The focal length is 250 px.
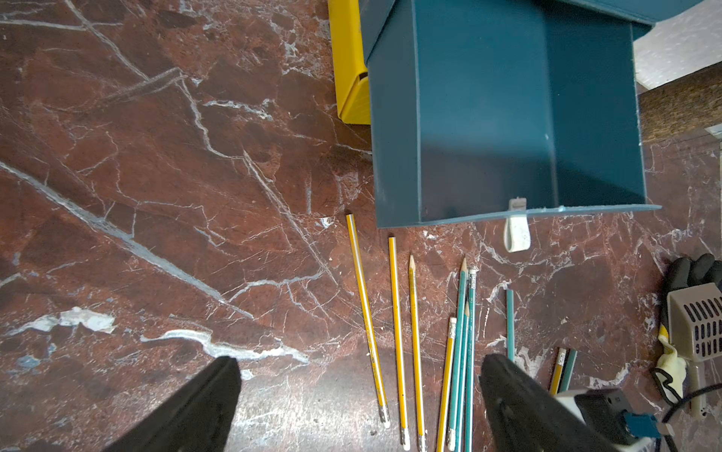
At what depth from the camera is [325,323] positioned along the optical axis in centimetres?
23.1

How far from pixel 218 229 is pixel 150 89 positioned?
118 mm

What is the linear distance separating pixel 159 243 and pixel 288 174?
113 millimetres

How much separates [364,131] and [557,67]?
0.590ft

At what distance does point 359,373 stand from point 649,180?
0.549m

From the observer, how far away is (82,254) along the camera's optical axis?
182mm

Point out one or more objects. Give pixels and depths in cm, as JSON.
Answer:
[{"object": "drawer", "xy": [487, 117], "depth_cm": 21.0}]

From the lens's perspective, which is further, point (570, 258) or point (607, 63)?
point (570, 258)

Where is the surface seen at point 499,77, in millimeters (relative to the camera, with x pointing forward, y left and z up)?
(215, -120, 117)

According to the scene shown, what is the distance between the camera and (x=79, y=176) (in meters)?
0.185

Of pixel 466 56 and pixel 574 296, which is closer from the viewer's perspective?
pixel 466 56

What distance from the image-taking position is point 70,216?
0.181 meters

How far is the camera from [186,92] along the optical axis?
0.696ft

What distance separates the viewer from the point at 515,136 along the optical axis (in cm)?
22.0

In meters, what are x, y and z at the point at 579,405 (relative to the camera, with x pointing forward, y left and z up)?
(0.214, -0.187, -0.143)

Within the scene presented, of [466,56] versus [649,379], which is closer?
[466,56]

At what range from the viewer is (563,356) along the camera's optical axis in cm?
31.4

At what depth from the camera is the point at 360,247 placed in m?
0.248
